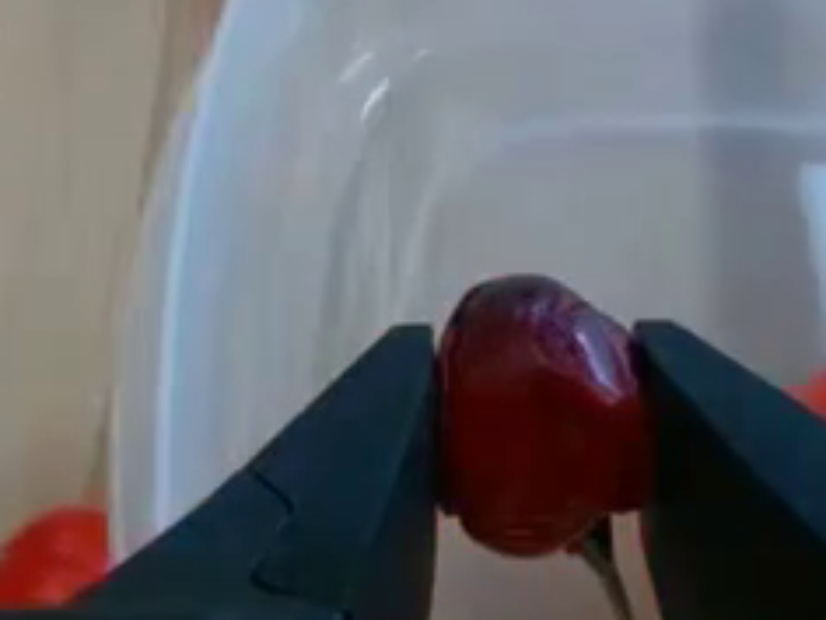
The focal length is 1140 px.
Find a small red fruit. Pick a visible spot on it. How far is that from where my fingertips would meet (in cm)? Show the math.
Where the fingertips would meet: pixel (543, 375), depth ≈ 10.9 cm
Small red fruit: pixel (544, 422), depth ≈ 9.4 cm
Forward = object depth - fingertip depth = 9.4 - 10.9 = -1.5 cm
Right of the fingertips ≈ -0.1 cm
Down from the fingertips ≈ 0.1 cm
Total distance = √(forward² + right² + down²) = √((-1.5)² + (-0.1)² + 0.1²) = 1.5 cm
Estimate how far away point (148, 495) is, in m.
0.176
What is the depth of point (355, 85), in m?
0.203
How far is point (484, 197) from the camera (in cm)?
19.6
